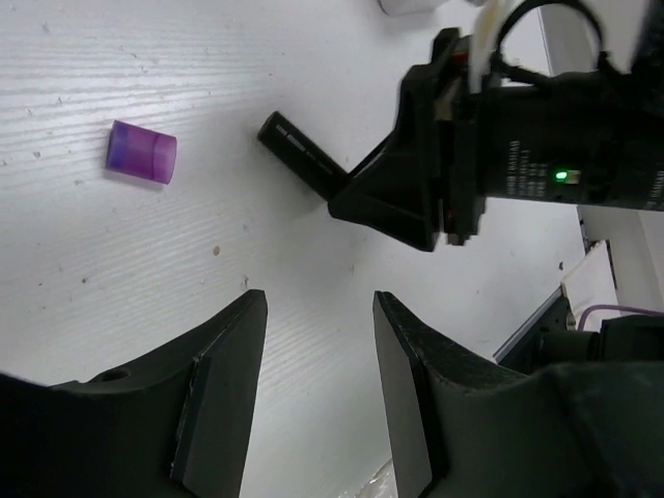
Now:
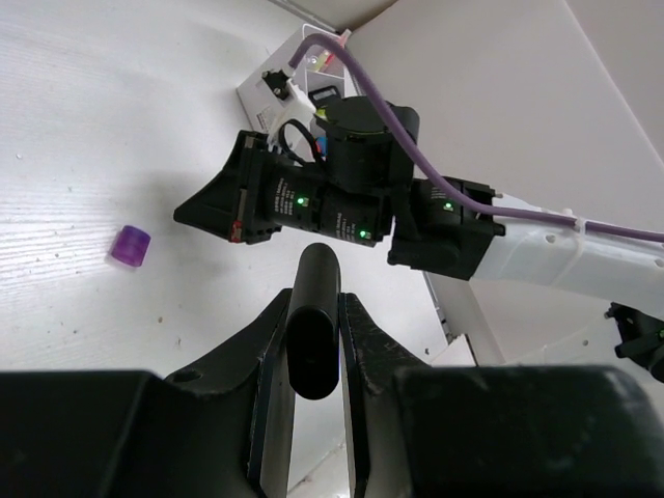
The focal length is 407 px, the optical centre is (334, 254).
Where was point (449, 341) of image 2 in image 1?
[587, 250]
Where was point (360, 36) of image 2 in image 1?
out of view
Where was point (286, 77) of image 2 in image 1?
moved
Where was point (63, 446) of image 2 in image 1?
on the gripper
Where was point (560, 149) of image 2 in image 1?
out of view
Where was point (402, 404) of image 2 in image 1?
on the gripper
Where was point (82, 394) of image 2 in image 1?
on the gripper
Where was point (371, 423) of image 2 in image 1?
on the gripper
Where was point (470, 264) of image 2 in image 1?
moved
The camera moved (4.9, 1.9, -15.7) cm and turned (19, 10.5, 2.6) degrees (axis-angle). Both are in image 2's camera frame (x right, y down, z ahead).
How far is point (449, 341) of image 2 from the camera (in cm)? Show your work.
In image 1: (587, 250)
Lens distortion: small
With the camera's turn undone = (587, 250) rotated by (-19, -10.5, -2.6) degrees = (504, 374)
Shift in x = 504 - 449 = 55 px
Pixels from centre = 504 - 334 = 170 px
Depth = (focal length * move right - pixels from centre * move ahead) / shift = (407 * 4.9 - 170 * (-15.7)) / 55 = (1994.3 - (-2669)) / 55 = 4663.3 / 55 = 84.8 cm
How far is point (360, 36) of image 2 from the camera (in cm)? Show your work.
In image 1: out of view, so can't triangulate
Estimated depth ~ 92.0 cm
